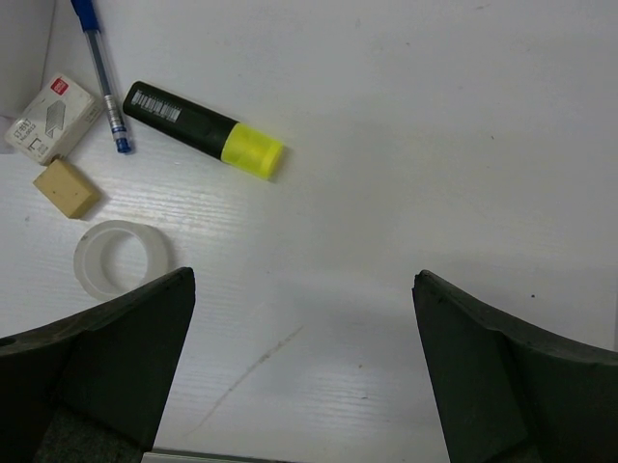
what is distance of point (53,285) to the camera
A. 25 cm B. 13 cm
A
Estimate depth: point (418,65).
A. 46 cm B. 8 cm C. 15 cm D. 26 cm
D
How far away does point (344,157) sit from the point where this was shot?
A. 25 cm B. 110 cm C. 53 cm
A
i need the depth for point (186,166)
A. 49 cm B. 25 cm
B
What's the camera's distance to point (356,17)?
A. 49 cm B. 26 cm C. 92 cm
B
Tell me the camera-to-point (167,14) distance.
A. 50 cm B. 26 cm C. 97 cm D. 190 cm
B
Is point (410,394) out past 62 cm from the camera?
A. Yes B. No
B
